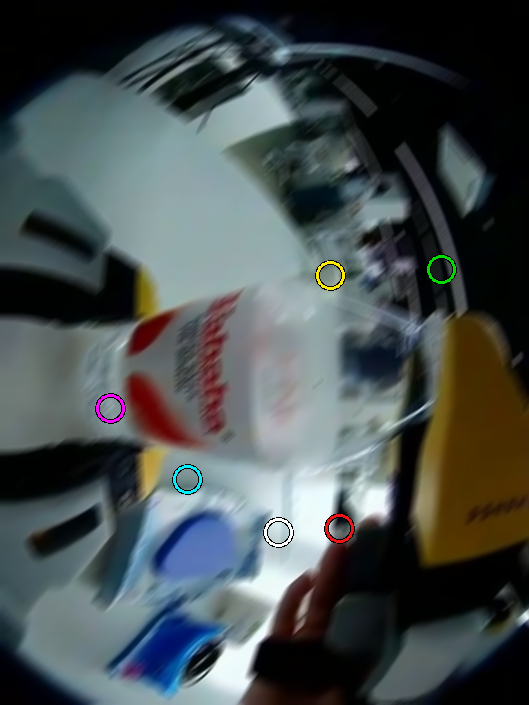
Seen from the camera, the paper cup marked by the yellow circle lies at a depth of 461 mm.
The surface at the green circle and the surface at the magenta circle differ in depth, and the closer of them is the surface at the magenta circle.
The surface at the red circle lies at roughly 2031 mm from the camera.
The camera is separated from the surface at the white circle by 350 mm.
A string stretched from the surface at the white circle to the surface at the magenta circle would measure 395 mm.
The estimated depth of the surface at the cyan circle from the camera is 180 mm.
